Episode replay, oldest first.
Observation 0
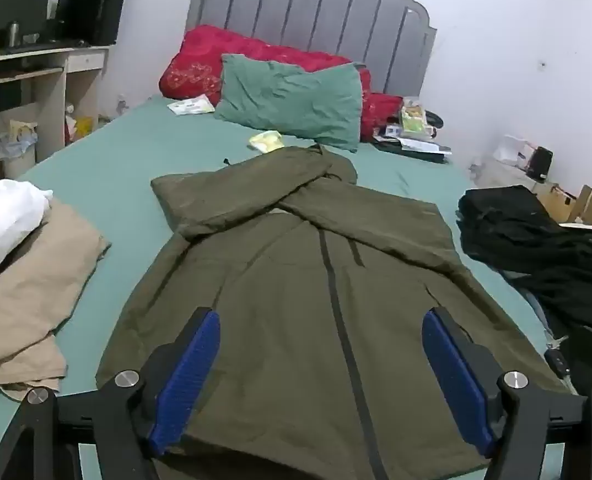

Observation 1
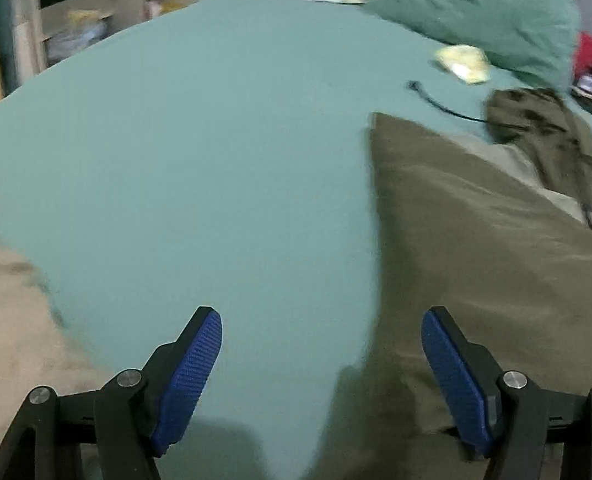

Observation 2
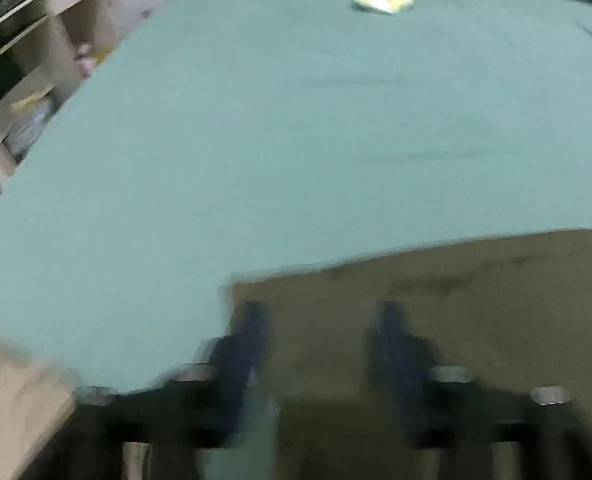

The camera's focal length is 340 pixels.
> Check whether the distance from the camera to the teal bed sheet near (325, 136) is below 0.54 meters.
Yes
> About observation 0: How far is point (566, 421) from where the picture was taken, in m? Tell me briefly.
Approximately 0.059 meters.
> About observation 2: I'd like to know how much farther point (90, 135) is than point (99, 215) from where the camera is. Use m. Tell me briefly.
0.099 meters, approximately.
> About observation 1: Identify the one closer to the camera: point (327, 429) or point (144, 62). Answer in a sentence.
The closer one is point (327, 429).
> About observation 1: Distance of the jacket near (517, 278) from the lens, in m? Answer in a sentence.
It's about 0.165 meters away.
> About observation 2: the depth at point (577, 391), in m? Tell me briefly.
0.129 meters.
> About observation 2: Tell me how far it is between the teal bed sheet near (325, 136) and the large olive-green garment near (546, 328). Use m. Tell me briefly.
Best guess: 0.235 meters.
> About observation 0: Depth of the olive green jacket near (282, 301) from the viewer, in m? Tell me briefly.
Roughly 0.460 meters from the viewpoint.
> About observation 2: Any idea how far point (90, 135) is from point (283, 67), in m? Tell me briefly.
About 0.267 meters, straight-line.
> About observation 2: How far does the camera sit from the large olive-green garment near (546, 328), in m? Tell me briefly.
Somewhere near 0.156 meters.
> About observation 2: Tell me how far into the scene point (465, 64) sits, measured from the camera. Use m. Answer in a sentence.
I'd say 0.350 meters.
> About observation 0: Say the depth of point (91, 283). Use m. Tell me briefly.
About 0.412 meters.
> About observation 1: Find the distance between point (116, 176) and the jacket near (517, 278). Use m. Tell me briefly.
Close to 0.272 meters.
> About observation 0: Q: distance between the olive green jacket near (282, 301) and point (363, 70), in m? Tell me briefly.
Estimated: 1.423 meters.
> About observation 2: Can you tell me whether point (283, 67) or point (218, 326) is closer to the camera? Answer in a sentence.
Point (218, 326) is in front.
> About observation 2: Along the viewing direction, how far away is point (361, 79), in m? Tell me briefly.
Looks like 0.349 meters.
